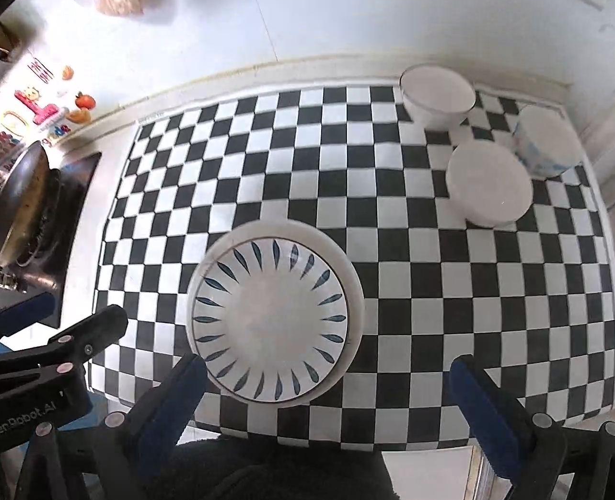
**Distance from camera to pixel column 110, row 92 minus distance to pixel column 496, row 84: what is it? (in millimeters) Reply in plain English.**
81 millimetres behind.

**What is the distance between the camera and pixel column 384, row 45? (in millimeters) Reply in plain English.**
Pixel column 384, row 45 sits about 369 millimetres away.

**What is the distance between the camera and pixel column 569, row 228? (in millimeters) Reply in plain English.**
Roughly 294 millimetres from the viewpoint.

